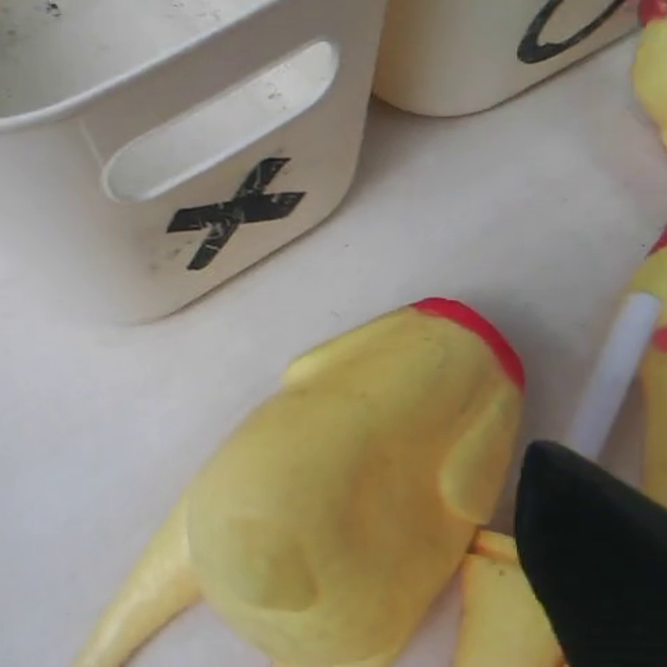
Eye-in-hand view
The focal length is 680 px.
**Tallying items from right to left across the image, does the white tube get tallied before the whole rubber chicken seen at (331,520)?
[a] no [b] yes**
b

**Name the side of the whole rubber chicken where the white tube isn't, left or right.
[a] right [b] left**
b

